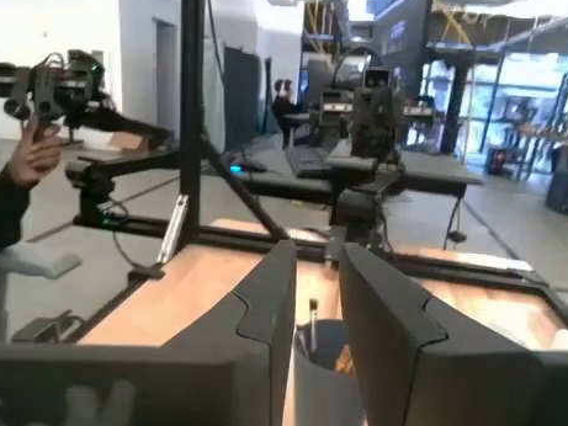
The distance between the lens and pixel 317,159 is 1.46 m.
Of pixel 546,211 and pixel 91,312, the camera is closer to pixel 91,312.
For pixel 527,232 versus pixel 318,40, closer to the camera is pixel 527,232.
